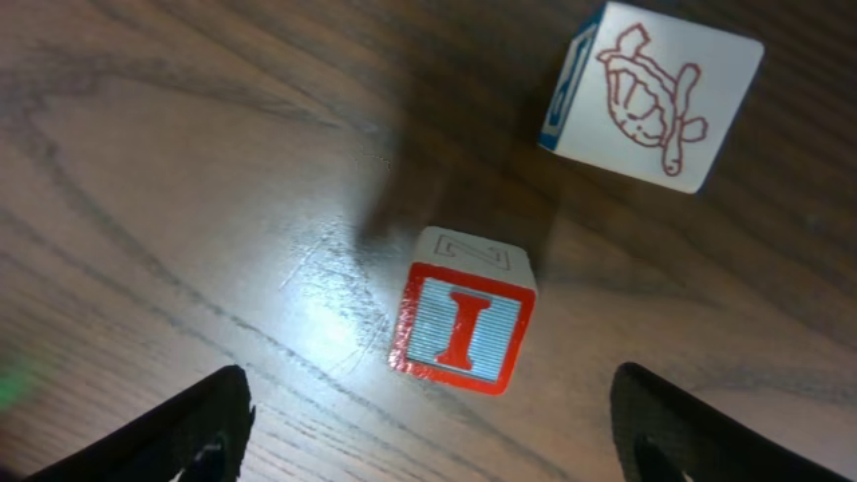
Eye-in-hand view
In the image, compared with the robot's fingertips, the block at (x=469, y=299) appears higher.
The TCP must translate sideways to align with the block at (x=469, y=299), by 1.0 centimetres right.
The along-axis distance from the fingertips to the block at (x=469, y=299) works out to 1.2 centimetres.
